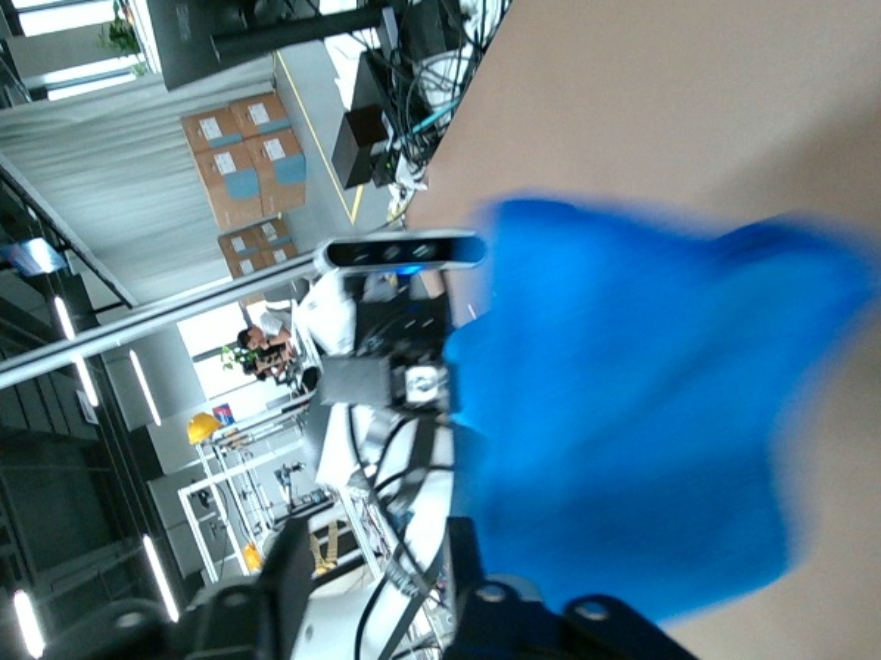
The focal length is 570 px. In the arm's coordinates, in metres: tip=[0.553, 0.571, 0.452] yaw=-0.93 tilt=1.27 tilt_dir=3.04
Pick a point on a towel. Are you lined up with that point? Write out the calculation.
Towel: pixel (632, 411)
Going straight down, the gripper lands at: (840, 322)
Gap right in the image: about -0.009 m
Gap up in the image: about -0.017 m
Image right, in the arm's axes = (cos(yaw), sin(yaw)) = (cos(-0.93), sin(-0.93)) = (0.598, -0.802)
Image up, in the arm's axes = (-sin(yaw), cos(yaw)) = (0.802, 0.598)
Move = gap right * image right + gap up * image up = -0.009 * (0.598, -0.802) + (-0.017) * (0.802, 0.598) = (-0.019, -0.003) m
Target = tip + move = (0.553, 0.571) + (-0.019, -0.003) = (0.534, 0.568) m
Distance to move = sqrt((-0.019)^2 + (-0.003)^2) = 0.019 m
Lined up (within 0.02 m)? 0.019 < 0.02, so yes
